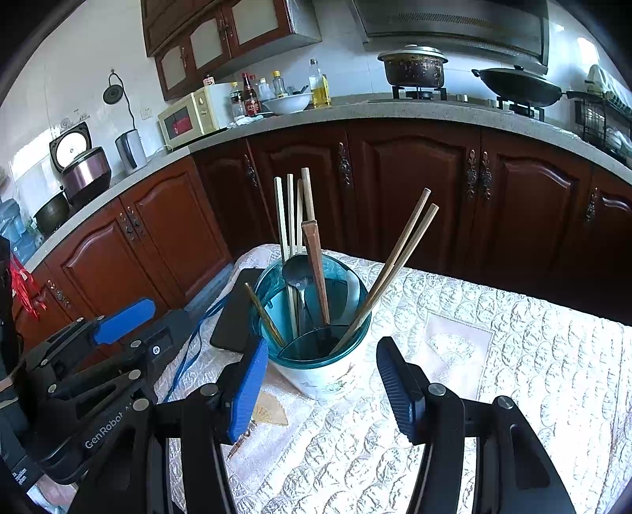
### Which is further into the scene, the black phone seen at [237, 312] or the spot seen at [316, 269]? Answer in a sentence.
The black phone is further.

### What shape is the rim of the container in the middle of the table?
Round

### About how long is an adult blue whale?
An adult blue whale is usually about 24 to 30 metres long.

### Now find how far the black phone seen at [237, 312] is from the spot at pixel [342, 148]. No need to be exact. Tell me briefly.
About 592 mm.

### please estimate depth for the spot at pixel [364, 311]
No need to be exact. Answer in a sentence.
It's about 207 mm away.

### So how far is the spot seen at [316, 269] from the metal spoon seen at [296, 275]? No need to be exact. Tell me briefly.
Best guess: 75 mm.

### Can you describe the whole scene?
A container of chopsticks and other utensils stands on a table with a pale, shiny patterned cover, with black and blue grippers in the foreground. Behind it, a curved-looking counter above reddish-brown cabinets holds a microwave, bottles, a kettle and cookers. A pot and a wok sit on the stove under a range hood.

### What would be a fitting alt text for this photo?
Robot grippers reach toward a container of chopsticks and utensils on a table in a kitchen with dark wooden cabinets.

